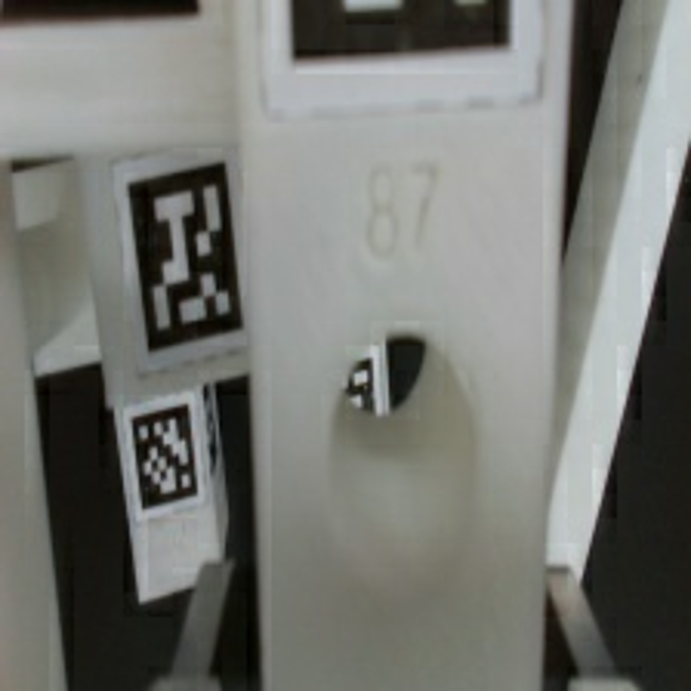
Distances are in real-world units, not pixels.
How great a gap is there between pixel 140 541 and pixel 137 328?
9.5cm

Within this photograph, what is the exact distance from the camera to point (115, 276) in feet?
0.333

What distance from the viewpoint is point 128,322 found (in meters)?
0.103

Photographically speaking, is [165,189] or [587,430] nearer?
[165,189]

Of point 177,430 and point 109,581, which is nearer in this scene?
point 177,430

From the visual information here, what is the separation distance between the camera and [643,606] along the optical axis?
0.771 feet

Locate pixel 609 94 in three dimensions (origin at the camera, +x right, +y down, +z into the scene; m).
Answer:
(0.103, -0.055, 0.196)

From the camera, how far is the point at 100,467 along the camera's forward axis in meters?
0.207

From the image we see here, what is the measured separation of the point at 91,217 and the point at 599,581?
0.229m

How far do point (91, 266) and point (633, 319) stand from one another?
18.4 centimetres

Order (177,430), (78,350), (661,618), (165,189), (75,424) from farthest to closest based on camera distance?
1. (661,618)
2. (75,424)
3. (177,430)
4. (78,350)
5. (165,189)

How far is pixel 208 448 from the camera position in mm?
180

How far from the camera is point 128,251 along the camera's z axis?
10.1 centimetres

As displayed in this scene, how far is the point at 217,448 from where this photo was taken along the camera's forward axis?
0.201 metres

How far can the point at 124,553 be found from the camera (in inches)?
8.36

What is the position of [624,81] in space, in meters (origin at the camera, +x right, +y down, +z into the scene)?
(0.106, -0.056, 0.188)

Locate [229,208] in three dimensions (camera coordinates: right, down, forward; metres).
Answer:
(-0.025, -0.015, 0.100)

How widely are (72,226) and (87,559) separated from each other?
12.7 cm

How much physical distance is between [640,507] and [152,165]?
22.7 centimetres

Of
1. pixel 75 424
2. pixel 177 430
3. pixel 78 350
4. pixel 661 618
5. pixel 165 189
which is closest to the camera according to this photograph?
pixel 165 189

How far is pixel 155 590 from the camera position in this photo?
7.20 inches

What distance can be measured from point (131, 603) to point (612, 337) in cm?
20.9

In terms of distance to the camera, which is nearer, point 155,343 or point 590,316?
point 155,343
